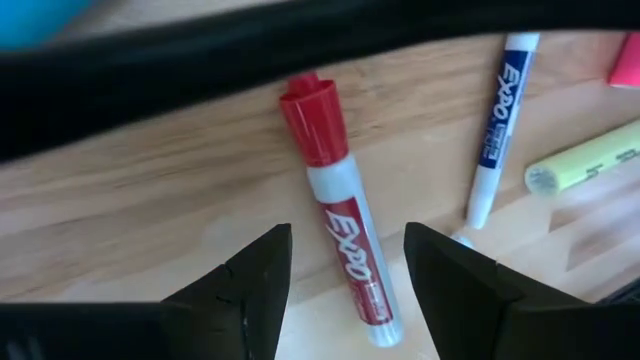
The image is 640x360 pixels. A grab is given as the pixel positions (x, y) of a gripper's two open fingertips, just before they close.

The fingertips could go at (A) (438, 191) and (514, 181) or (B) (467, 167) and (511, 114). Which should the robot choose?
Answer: A

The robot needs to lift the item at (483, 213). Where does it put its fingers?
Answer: [[463, 140], [514, 138]]

